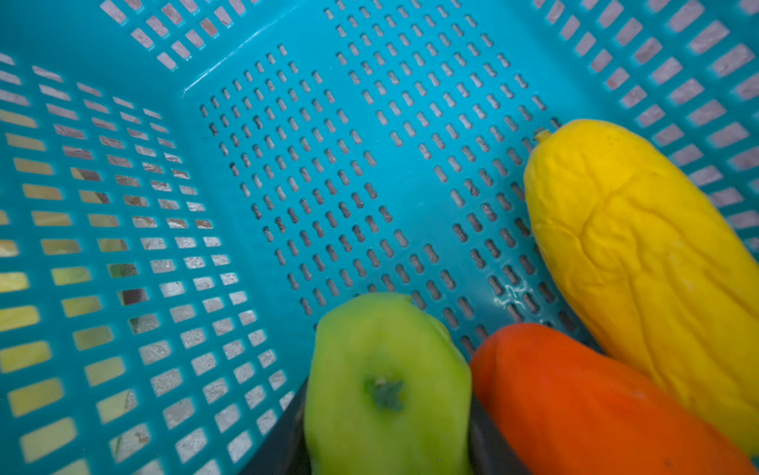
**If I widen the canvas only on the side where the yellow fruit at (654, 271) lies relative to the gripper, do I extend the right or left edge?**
Right.

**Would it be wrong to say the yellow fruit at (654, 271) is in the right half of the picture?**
No.

